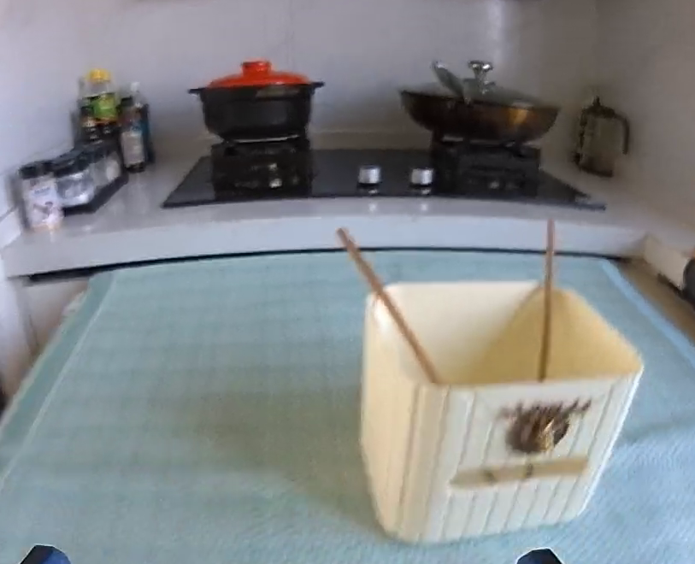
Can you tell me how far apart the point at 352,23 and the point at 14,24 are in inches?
28.66

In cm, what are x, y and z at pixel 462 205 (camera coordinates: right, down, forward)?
(17.8, -12.3, 80.5)

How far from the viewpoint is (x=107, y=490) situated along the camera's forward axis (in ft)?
1.106

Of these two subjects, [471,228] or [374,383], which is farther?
[471,228]

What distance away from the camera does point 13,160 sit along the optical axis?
72.9 cm

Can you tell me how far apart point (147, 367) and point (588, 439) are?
1.308ft

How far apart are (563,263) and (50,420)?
2.295 ft

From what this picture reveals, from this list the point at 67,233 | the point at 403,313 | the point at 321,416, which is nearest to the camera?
the point at 403,313

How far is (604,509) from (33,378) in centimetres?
54.1

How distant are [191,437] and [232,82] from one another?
692mm

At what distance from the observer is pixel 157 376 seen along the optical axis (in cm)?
47.4

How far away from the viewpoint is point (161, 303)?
2.021 ft

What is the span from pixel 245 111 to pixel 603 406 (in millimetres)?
787

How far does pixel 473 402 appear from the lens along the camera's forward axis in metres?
0.260

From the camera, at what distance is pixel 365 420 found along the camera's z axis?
14.55 inches

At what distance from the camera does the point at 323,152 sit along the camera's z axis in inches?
45.93

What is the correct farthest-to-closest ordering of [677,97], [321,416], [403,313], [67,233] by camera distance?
[677,97] → [67,233] → [321,416] → [403,313]

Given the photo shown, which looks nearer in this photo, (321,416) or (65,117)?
(321,416)

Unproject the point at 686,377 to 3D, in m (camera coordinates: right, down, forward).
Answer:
(0.383, 0.082, 0.498)

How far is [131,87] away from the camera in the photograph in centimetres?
109.2

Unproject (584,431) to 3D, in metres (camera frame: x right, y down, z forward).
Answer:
(0.143, 0.081, 0.283)

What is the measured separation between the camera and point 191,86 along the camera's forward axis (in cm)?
115.6

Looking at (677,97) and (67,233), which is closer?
(67,233)
